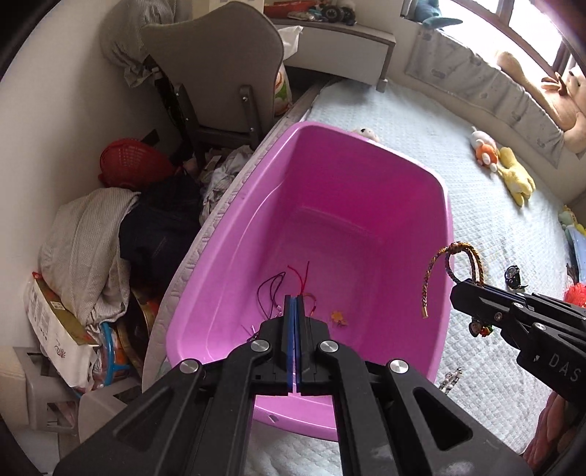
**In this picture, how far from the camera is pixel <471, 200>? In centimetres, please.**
51.7 centimeters

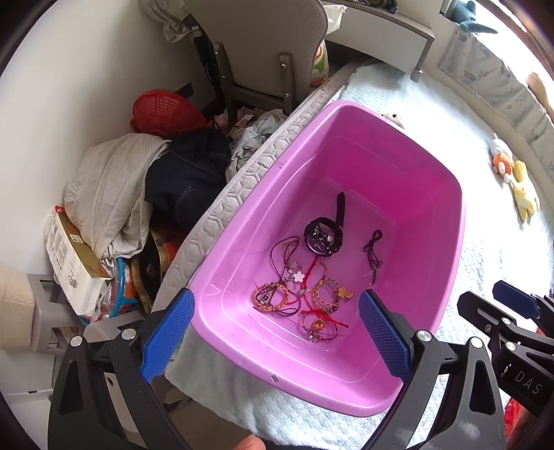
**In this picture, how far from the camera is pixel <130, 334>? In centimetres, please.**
6.2 centimeters

